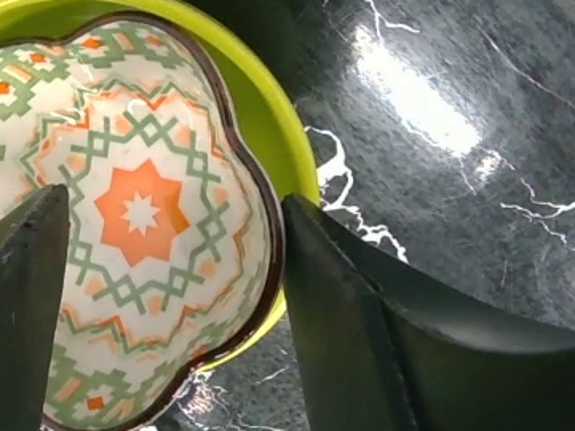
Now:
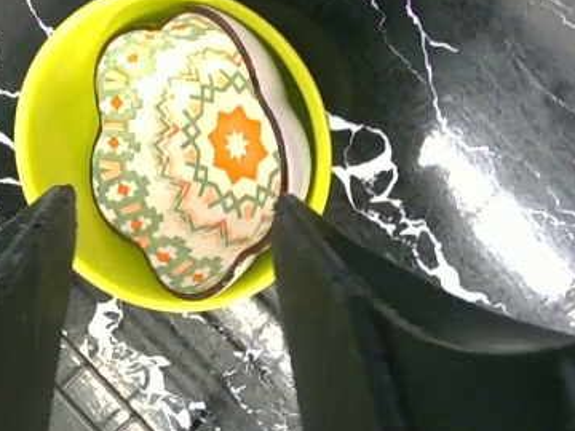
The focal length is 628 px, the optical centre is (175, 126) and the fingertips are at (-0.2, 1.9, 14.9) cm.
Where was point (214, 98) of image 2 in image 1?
[109, 150]
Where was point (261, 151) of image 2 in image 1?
[179, 222]
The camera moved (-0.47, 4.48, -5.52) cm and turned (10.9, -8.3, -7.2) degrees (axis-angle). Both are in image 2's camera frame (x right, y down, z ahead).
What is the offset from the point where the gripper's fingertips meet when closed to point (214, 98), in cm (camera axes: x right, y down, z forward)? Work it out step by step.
Same point in image 1: (109, 150)
Lens distortion: small
With the camera's turn undone = (109, 150) rotated by (-10.9, 8.3, 7.2) degrees = (190, 268)
Disparity in y = 268 − 98 = 170 px
Pixels from centre = 268 − 126 = 142 px
Depth = (focal length × move down − pixels from centre × move ahead) ÷ disparity = (628 × 4.48 − 142 × (-5.52)) ÷ 170 = (2813.44 − (-783.84)) ÷ 170 = 3597.28 ÷ 170 = 21.2 cm
Right of the camera = (x − centre x) × depth ÷ focal length = (214 − 175) × 21.2 ÷ 628 = 1.3 cm
Down from the camera = (y − centre y) × depth ÷ focal length = (98 − 126) × 21.2 ÷ 628 = -0.9 cm
Offset = (right, down, depth) − fingertips = (1.3, -0.9, 21.2) − (-0.2, 1.9, 14.9) = (1.5, -2.8, 6.3) cm
Would the fingertips close on that exact spot? no
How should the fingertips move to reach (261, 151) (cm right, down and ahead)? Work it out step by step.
Same point in image 1: (179, 222)
Lens distortion: small
With the camera's turn undone = (179, 222) rotated by (-10.9, 8.3, 7.2) degrees = (253, 357)
Disparity in y = 357 − 151 = 206 px
Pixels from centre = 357 − 126 = 231 px
Depth = (focal length × move down − pixels from centre × move ahead) ÷ disparity = (628 × 4.48 − 231 × (-5.52)) ÷ 206 = (2813.44 − (-1275.12)) ÷ 206 = 4088.56 ÷ 206 = 19.8 cm
Right of the camera = (x − centre x) × depth ÷ focal length = (261 − 175) × 19.8 ÷ 628 = 2.7 cm
Down from the camera = (y − centre y) × depth ÷ focal length = (151 − 126) × 19.8 ÷ 628 = 0.8 cm
Offset = (right, down, depth) − fingertips = (2.7, 0.8, 19.8) − (-0.2, 1.9, 14.9) = (2.9, -1.1, 4.9) cm
Would the fingertips close on that exact spot? no
